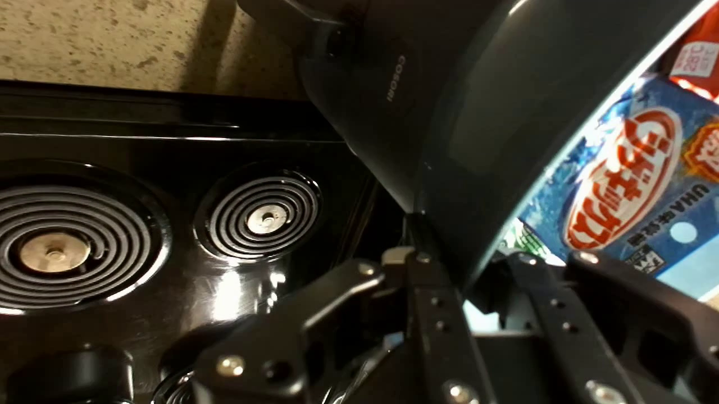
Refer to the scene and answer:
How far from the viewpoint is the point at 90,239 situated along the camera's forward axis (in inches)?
18.62

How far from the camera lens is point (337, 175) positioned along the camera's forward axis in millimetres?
581

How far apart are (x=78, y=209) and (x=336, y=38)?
329 mm

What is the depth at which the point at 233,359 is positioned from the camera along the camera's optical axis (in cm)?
8.5

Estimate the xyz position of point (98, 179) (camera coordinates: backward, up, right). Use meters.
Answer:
(-0.429, 0.025, -0.274)

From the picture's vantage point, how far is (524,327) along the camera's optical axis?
0.098m

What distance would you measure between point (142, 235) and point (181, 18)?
9.97 inches

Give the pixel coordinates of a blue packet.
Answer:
(635,185)

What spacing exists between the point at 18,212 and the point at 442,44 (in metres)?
0.434

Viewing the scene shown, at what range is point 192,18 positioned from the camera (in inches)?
16.75

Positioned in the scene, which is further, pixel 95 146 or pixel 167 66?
pixel 167 66

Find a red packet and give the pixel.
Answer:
(697,61)

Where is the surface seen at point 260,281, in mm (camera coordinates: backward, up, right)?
(-669, -128, -164)

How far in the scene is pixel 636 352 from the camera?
0.345 feet

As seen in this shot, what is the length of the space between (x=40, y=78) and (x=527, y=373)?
494 millimetres

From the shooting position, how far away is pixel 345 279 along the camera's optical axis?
0.115 m

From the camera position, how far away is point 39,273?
46.6 cm

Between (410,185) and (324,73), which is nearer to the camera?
(410,185)

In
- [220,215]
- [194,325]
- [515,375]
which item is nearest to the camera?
[515,375]
